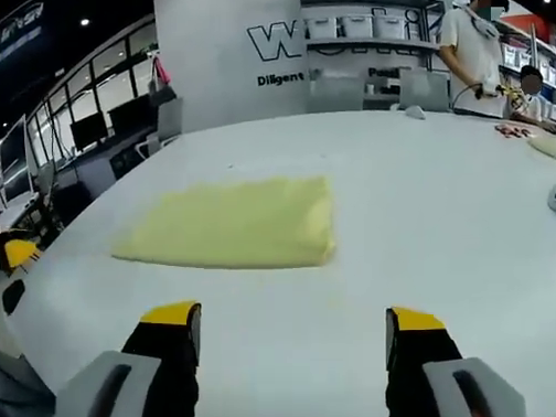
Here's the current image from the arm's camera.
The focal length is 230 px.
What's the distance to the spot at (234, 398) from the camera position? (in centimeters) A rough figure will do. 14
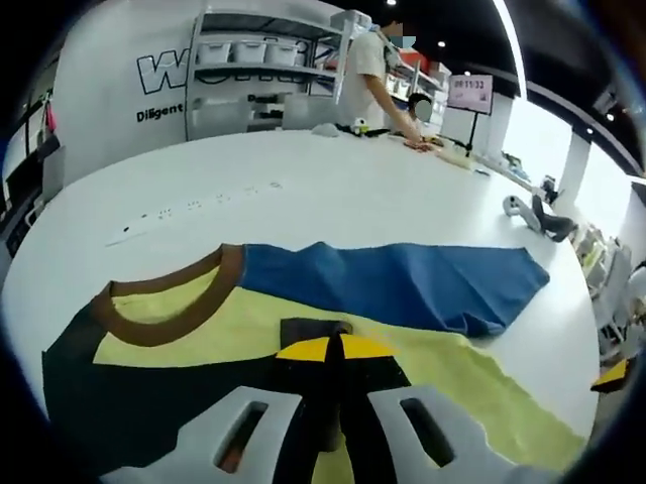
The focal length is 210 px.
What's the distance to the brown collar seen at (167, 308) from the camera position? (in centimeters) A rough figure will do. 12
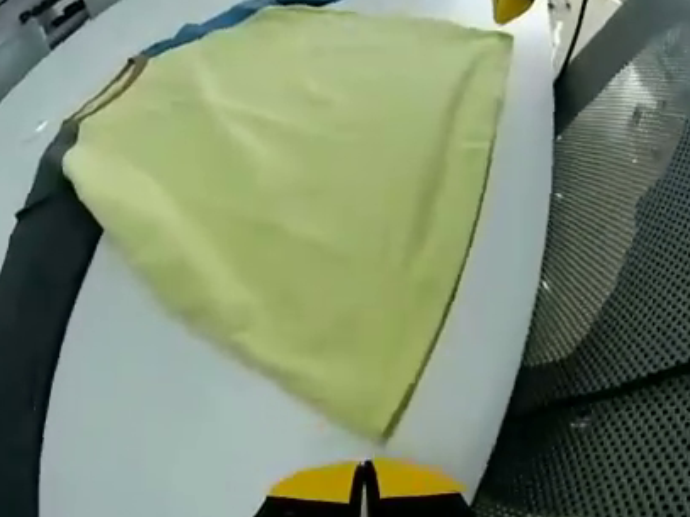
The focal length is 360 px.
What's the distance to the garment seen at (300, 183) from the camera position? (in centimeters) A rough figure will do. 20
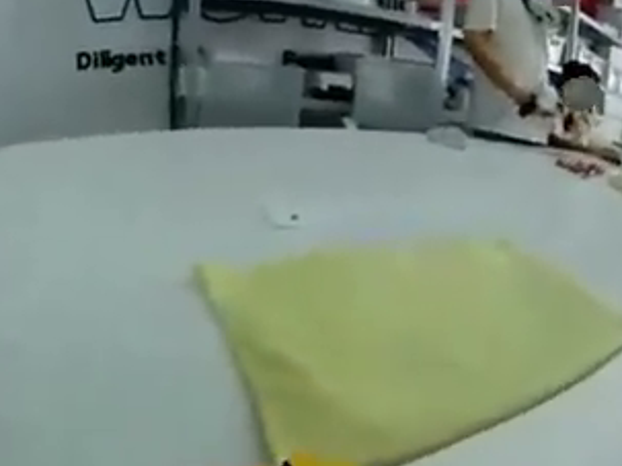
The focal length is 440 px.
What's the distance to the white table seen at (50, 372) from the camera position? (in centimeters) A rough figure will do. 22
